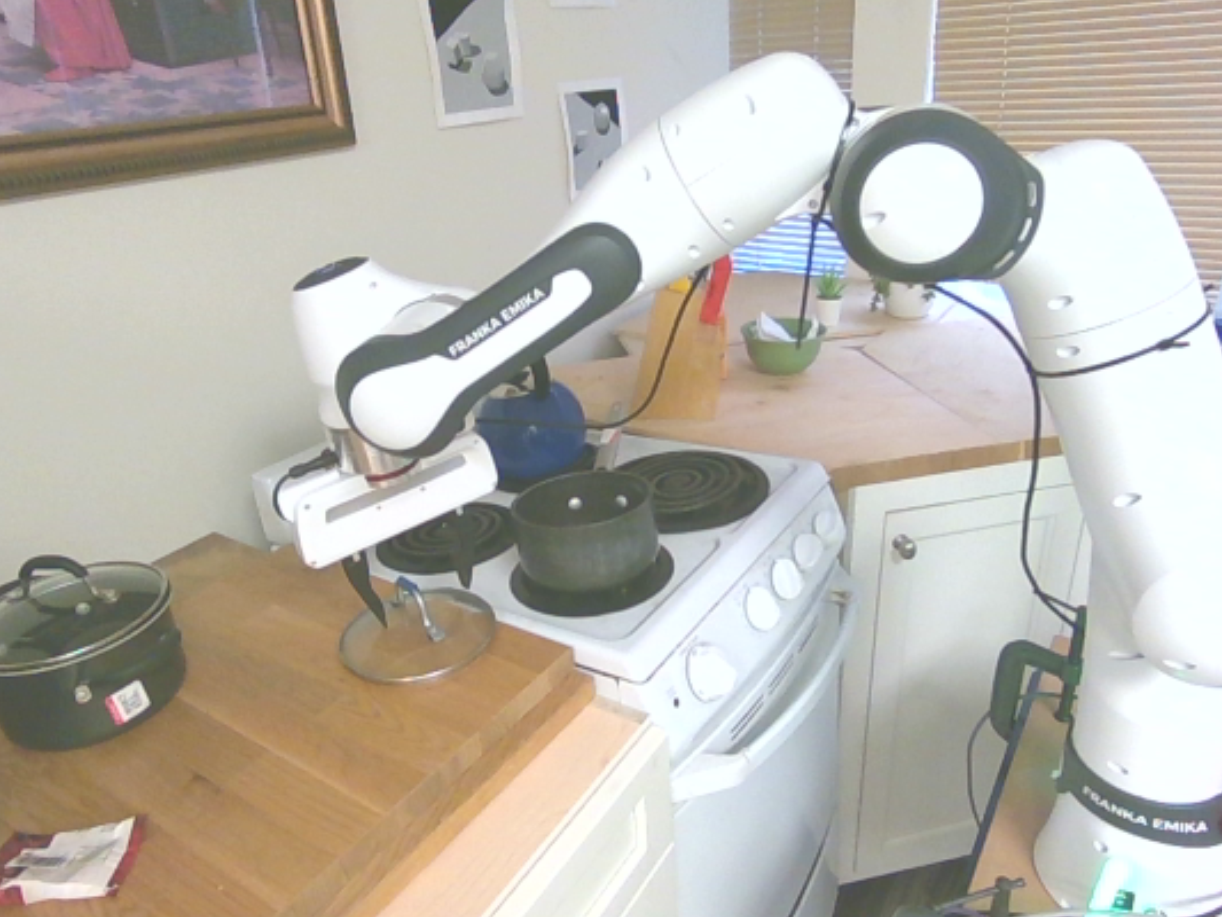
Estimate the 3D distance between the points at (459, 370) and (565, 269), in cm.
10.7
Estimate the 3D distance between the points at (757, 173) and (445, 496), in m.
0.44
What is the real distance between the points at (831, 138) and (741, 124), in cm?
5.9
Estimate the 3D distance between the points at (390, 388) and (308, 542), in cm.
22.8
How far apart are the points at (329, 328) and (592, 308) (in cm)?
24.5
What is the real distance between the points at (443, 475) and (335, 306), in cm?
20.3
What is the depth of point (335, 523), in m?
0.83
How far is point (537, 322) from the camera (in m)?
0.64
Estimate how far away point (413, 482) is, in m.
0.86
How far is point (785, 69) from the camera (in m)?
0.59
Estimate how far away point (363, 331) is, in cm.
75.5
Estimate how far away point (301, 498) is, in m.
0.80
